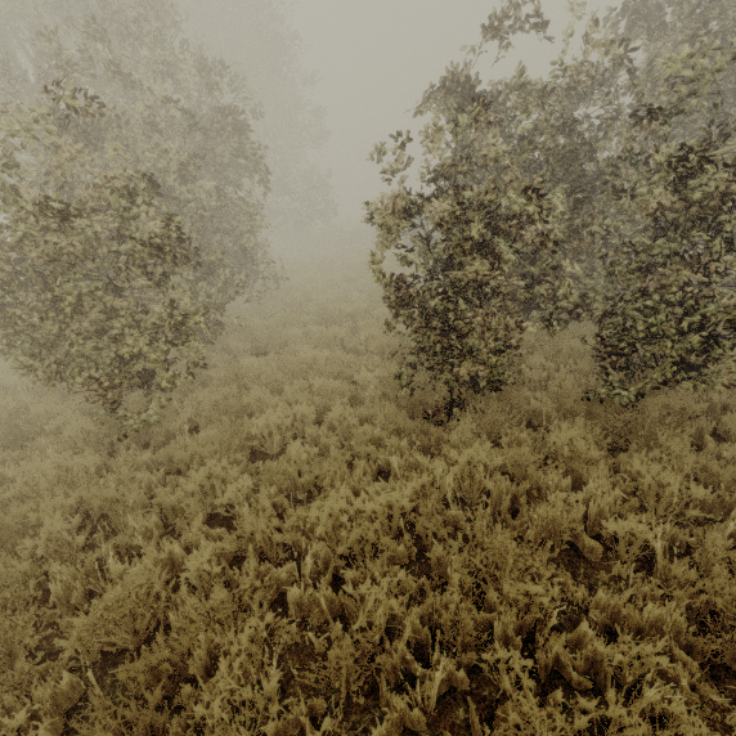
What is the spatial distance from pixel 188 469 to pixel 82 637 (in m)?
2.36

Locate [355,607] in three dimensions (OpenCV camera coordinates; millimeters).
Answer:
(-105, 2038, 3474)

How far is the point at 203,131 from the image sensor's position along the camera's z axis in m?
8.93

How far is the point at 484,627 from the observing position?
130 inches

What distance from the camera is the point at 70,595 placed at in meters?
3.82

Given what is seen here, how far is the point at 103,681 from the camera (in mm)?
3220

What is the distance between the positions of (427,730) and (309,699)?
836 mm

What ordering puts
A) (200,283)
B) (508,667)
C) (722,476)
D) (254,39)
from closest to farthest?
(508,667)
(722,476)
(200,283)
(254,39)

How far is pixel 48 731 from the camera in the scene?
2781 mm

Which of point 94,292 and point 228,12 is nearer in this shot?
point 94,292

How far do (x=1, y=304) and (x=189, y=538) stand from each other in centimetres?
483

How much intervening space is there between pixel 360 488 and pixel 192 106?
1149 cm

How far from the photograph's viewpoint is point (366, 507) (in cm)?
423

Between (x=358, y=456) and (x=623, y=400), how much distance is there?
3428mm

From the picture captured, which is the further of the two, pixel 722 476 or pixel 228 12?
pixel 228 12

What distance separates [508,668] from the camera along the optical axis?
10.3ft

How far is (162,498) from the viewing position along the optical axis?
4723 millimetres

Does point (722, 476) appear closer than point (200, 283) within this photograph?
Yes

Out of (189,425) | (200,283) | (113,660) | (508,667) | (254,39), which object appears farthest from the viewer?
(254,39)

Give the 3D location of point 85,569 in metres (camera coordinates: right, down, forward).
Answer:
(-2.73, 1.95, 3.94)

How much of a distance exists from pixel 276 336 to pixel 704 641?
8781 mm

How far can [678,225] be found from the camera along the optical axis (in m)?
5.02

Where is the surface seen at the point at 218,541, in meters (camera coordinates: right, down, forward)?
(-1.51, 1.75, 4.12)
